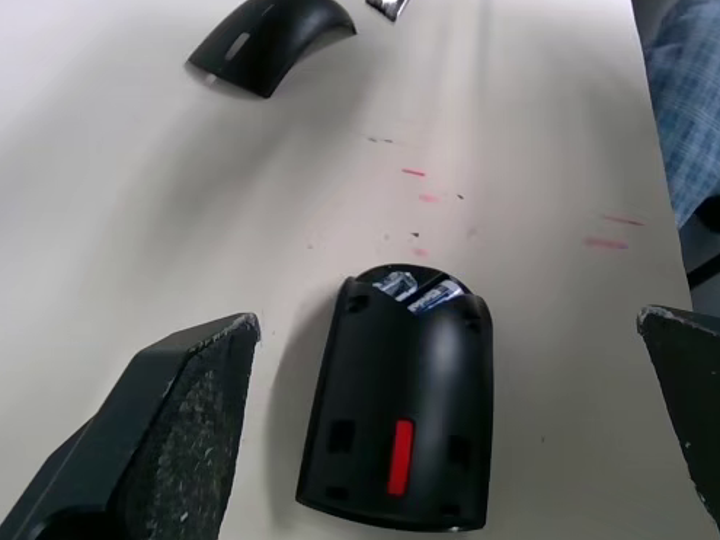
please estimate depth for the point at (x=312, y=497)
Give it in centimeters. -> Roughly 16.8cm.
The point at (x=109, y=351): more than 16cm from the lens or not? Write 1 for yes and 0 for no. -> 1
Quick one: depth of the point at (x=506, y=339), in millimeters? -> Estimated at 221mm.
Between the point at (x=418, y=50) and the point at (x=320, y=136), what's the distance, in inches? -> The distance is about 4.4in.
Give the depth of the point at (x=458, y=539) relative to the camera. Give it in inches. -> It's about 6.9in away.
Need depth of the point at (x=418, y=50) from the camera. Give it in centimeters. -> Around 36.2cm.
